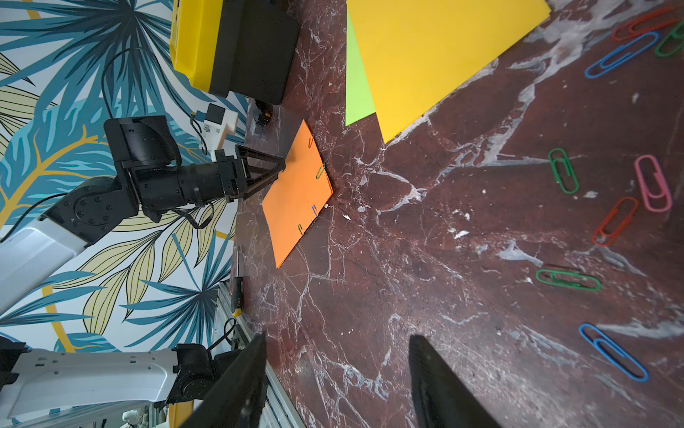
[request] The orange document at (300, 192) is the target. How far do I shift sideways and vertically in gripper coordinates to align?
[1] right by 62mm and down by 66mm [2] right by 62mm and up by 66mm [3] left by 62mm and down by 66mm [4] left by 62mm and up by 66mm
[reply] [3]
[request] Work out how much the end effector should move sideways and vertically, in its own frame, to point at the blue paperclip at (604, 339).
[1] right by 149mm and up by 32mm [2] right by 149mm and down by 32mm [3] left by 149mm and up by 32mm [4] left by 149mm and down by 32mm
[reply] [2]
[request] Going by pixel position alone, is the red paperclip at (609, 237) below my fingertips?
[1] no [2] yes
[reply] [1]
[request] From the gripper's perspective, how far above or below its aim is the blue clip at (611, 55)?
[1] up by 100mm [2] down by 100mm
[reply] [1]
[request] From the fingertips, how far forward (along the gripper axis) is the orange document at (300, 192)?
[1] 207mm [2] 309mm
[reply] [2]
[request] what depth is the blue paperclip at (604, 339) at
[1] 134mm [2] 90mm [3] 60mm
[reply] [1]
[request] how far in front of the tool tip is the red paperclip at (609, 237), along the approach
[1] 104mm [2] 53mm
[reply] [2]
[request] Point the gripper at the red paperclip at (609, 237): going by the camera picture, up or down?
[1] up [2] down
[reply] [1]
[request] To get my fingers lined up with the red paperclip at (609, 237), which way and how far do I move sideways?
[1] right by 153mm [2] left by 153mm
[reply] [1]
